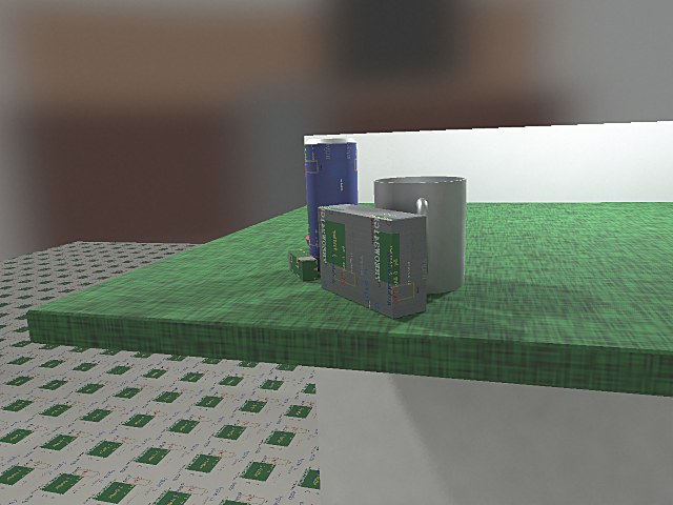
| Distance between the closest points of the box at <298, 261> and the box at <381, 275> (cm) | 2.8 |
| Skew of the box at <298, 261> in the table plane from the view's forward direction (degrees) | 19 |
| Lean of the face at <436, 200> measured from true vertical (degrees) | 0 |
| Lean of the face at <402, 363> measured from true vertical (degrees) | 0 |
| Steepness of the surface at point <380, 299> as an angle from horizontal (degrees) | 90 |
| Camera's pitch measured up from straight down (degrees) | 78 |
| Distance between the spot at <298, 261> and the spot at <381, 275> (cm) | 14.1 |
